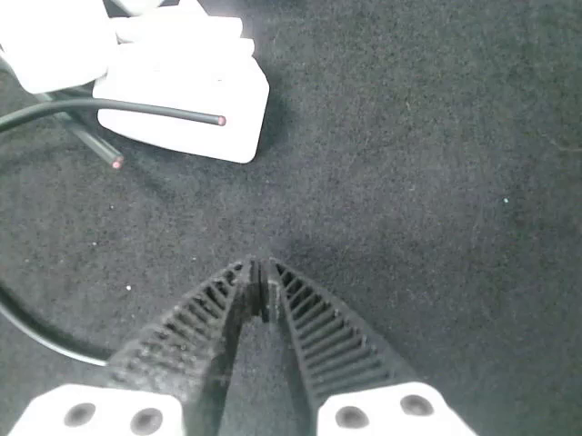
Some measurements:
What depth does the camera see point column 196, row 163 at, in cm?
Somewhere near 14 cm.
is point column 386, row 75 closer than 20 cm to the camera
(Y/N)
Y
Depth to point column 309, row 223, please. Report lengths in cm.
Roughly 14 cm from the viewpoint.
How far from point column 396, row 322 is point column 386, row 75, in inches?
Just about 3 in.
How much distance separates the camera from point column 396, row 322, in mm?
It's 131 mm away.
